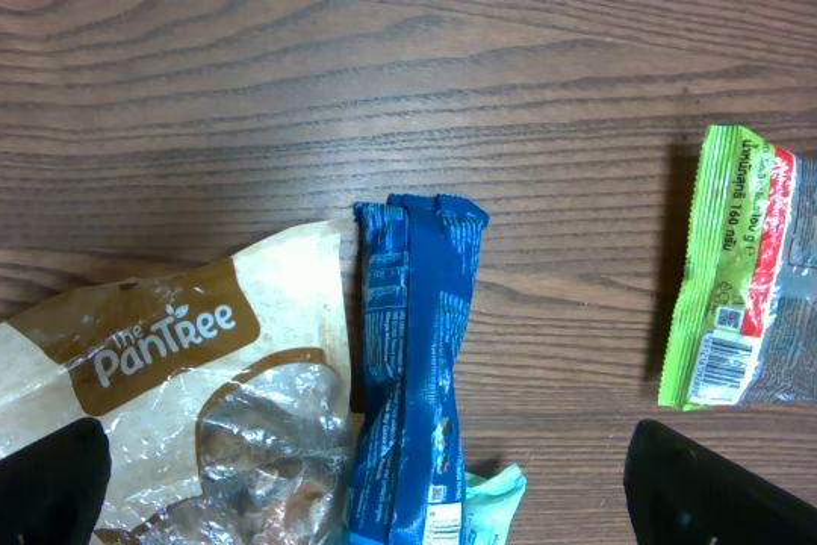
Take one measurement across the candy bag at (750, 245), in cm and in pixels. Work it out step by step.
Real span ≈ 13.6 cm
Edges: (750, 130), (750, 401)
Span in pixels = 401 - 130 = 271 px
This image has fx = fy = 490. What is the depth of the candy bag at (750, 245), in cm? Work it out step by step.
Distance from the camera = focal length · real span / span in pixels = 490 · 13.6 / 271 = 24.6 cm
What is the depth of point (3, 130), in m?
0.20
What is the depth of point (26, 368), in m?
0.16
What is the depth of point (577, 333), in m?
0.26
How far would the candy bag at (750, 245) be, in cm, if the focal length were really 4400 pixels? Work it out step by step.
Distance from the camera = focal length · real span / span in pixels = 4400 · 13.6 / 271 = 220.8 cm
